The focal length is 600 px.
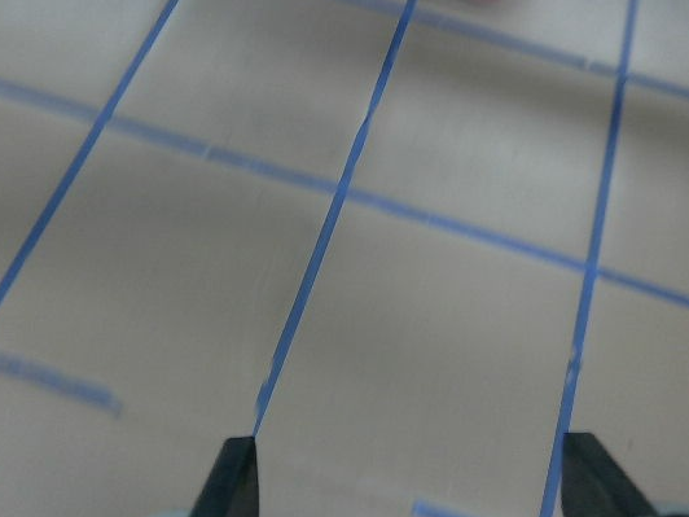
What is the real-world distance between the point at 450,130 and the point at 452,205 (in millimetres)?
78

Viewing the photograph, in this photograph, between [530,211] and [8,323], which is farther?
[530,211]

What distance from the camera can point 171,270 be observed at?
0.509 metres

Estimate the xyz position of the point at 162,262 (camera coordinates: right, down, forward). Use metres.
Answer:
(-0.153, 0.003, 0.511)

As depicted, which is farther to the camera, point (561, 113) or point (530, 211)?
point (561, 113)

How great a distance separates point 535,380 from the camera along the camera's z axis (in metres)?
0.497

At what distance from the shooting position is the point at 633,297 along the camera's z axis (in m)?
0.524

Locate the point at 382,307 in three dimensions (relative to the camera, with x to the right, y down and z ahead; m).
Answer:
(0.032, 0.042, 0.509)

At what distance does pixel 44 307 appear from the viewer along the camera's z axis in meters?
0.494

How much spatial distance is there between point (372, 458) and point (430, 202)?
0.736ft

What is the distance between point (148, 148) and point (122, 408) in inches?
8.92

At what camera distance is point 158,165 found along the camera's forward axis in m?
0.539

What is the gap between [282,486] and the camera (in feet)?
1.516

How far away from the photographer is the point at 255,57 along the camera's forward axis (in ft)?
1.902

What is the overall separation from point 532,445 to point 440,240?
0.184 meters

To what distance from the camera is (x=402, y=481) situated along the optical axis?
18.42 inches

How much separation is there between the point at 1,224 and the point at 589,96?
0.554 metres

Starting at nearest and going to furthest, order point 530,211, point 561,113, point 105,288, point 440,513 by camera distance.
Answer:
point 440,513
point 105,288
point 530,211
point 561,113

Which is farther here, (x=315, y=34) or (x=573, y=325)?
(x=315, y=34)

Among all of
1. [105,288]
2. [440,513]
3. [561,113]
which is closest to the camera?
[440,513]

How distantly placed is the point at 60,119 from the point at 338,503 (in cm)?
41.0

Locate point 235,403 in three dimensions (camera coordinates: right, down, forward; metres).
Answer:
(-0.086, 0.114, 0.479)

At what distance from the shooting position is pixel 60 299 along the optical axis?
0.497m
